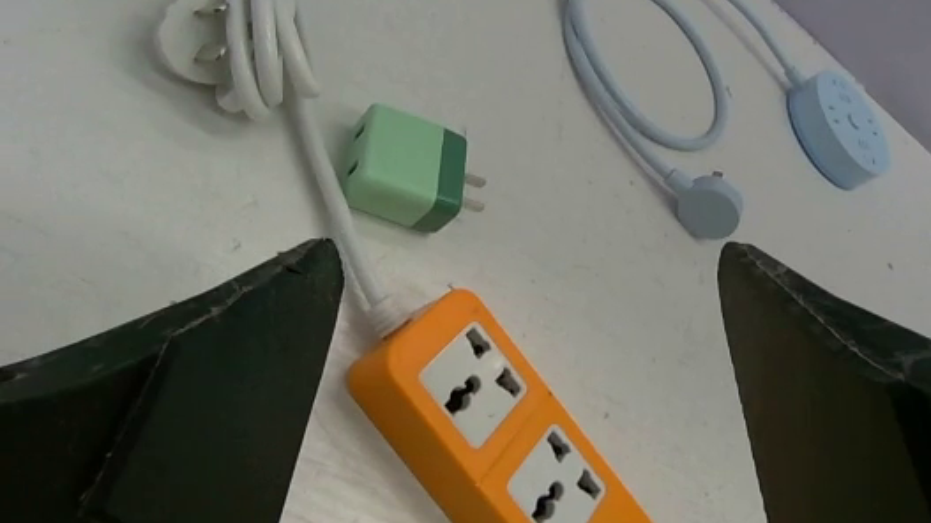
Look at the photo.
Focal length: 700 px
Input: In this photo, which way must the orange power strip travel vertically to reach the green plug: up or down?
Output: Up.
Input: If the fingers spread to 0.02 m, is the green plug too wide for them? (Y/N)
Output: Y.
